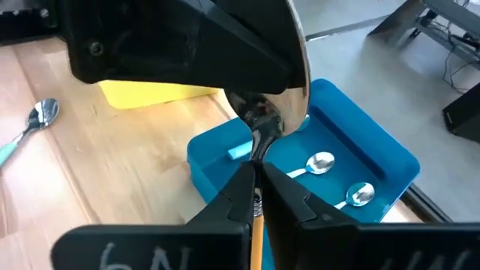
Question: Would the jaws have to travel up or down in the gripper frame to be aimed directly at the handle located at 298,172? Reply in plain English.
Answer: To aim directly at the handle located at 298,172, the end effector must shift, in its own frame, down.

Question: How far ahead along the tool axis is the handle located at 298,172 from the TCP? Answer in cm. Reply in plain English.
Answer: Along the gripper's pointing direction, the handle located at 298,172 lies ahead of the fingertips by 20.0 centimeters.

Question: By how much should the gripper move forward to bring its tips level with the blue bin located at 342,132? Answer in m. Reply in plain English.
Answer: In the gripper's forward direction, the gap from the tips to the blue bin located at 342,132 measures 0.267 meters.

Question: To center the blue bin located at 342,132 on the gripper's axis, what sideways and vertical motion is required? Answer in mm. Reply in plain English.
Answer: To center the blue bin located at 342,132 on the tool axis, the gripper moves 154 millimeters right and 81 millimeters down.

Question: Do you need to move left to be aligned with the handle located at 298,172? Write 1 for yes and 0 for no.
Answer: 0

